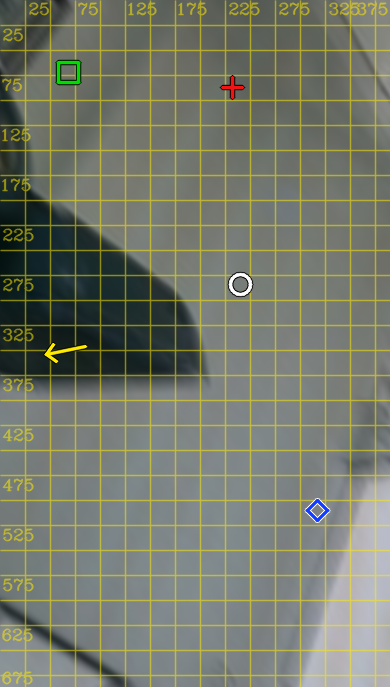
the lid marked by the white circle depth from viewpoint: 21.4cm
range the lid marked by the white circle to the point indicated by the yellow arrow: 13.4cm
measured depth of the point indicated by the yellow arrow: 8.4cm
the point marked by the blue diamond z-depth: 19.8cm
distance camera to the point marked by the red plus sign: 24.0cm
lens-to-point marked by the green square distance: 21.2cm
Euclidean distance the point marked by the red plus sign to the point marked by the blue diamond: 11.9cm
